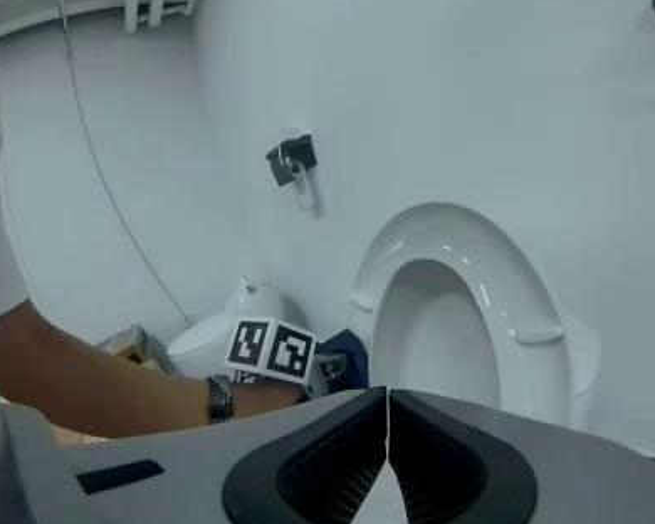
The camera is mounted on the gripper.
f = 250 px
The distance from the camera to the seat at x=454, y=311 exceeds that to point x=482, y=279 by 3.9cm.
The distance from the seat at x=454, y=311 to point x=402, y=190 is 43.8cm.
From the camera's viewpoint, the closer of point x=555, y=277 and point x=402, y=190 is point x=555, y=277.
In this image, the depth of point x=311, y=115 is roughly 81.6cm.
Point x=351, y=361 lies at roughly 38.8cm from the camera.
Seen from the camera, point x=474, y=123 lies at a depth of 42.0cm.
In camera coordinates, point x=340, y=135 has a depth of 74.6cm.
